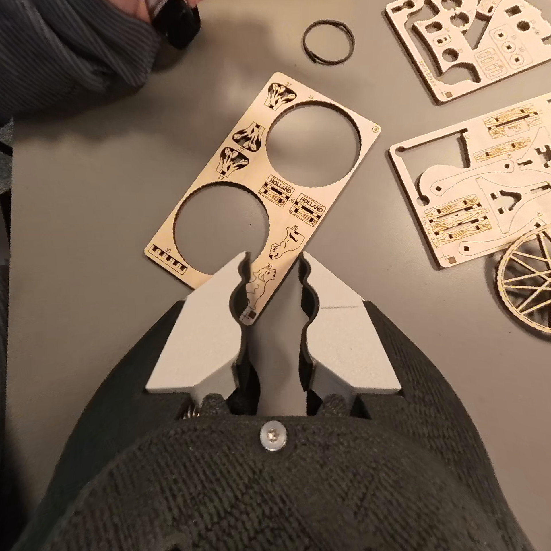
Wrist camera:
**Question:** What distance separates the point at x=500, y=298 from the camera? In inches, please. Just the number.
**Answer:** 5.7

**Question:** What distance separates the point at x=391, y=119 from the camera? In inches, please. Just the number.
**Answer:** 6.5

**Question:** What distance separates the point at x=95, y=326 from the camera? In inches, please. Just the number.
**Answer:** 6.2

